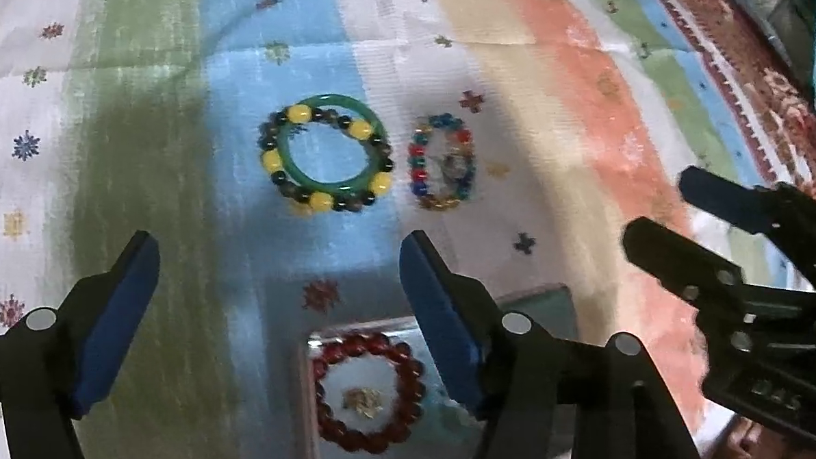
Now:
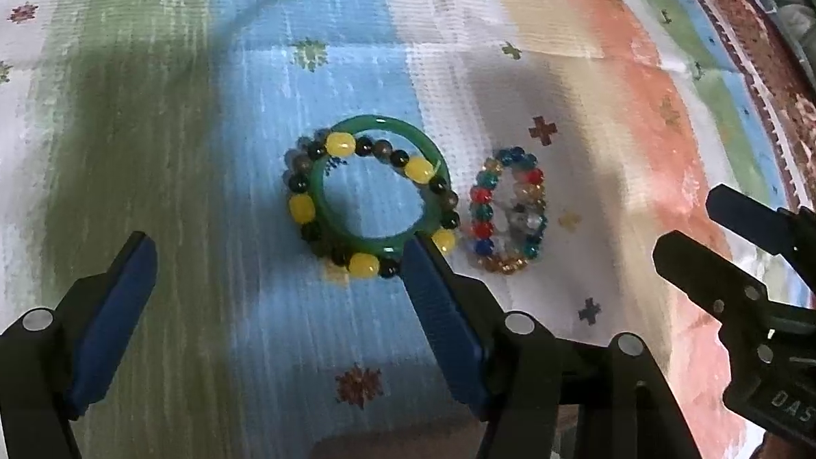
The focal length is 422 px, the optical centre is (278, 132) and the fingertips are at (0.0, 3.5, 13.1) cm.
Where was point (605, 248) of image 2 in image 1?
[537, 194]
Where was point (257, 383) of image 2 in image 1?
[240, 294]
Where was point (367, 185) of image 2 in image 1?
[323, 145]
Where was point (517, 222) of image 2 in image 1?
[449, 170]
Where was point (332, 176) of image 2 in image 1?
[296, 140]
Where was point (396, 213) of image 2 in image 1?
[346, 164]
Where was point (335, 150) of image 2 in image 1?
[296, 118]
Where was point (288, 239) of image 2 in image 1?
[262, 184]
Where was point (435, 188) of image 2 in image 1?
[373, 142]
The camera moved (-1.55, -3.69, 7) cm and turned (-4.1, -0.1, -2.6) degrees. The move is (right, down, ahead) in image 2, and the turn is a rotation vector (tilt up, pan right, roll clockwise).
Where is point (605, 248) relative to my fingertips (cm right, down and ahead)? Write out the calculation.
In image 1: (537, 194)
Lens distortion: too large to triangulate
Depth by eye: about 19.6 cm
Right of the camera: about 20.3 cm
Down from the camera: about 7.2 cm
From the fingertips = (right, down, depth) - fingertips = (20.3, 7.2, 19.6) - (0.0, 3.5, 13.1) = (20.3, 3.7, 6.5) cm
Between the fingers? no
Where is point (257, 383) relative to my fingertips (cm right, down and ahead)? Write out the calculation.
In image 1: (240, 294)
Lens distortion: too large to triangulate
Depth by eye: about 16.0 cm
Right of the camera: about -0.9 cm
Down from the camera: about 10.9 cm
From the fingertips = (right, down, depth) - fingertips = (-0.9, 10.9, 16.0) - (0.0, 3.5, 13.1) = (-0.9, 7.4, 2.9) cm
Between the fingers? no
